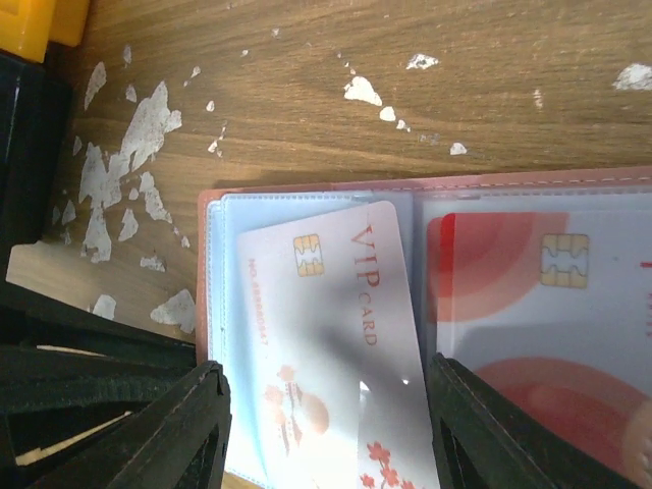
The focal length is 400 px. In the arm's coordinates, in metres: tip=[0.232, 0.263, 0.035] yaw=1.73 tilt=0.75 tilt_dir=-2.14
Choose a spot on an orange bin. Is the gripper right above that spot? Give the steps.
Orange bin: pixel (31, 22)
Where the gripper would land: (357, 369)
Error right in the image ≈ -0.147 m
Error up in the image ≈ 0.132 m
Image right, in the arm's axes = (cos(yaw), sin(yaw)) = (cos(1.73), sin(1.73)) = (-0.159, 0.987)
Image up, in the arm's axes = (-sin(yaw), cos(yaw)) = (-0.987, -0.159)
Move = error right × image right + error up × image up = -0.147 × (-0.159, 0.987) + 0.132 × (-0.987, -0.159) = (-0.107, -0.166) m
New position = tip + move = (0.232, 0.263) + (-0.107, -0.166) = (0.125, 0.097) m
Length of the move = √((-0.107)² + (-0.166)²) = 0.197 m
Lined up (within 0.02 m)? 0.197 ≥ 0.02, so no
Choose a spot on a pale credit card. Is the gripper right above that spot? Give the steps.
Pale credit card: pixel (338, 377)
Where the gripper would land: (357, 369)
Error right in the image ≈ -0.006 m
Error up in the image ≈ -0.003 m
Image right, in the arm's axes = (cos(yaw), sin(yaw)) = (cos(1.73), sin(1.73)) = (-0.159, 0.987)
Image up, in the arm's axes = (-sin(yaw), cos(yaw)) = (-0.987, -0.159)
Move = error right × image right + error up × image up = -0.006 × (-0.159, 0.987) + (-0.003) × (-0.987, -0.159) = (0.004, -0.005) m
New position = tip + move = (0.232, 0.263) + (0.004, -0.005) = (0.236, 0.258) m
Length of the move = √(0.004² + (-0.005)²) = 0.006 m
Lined up (within 0.02 m)? 0.006 < 0.02, so yes
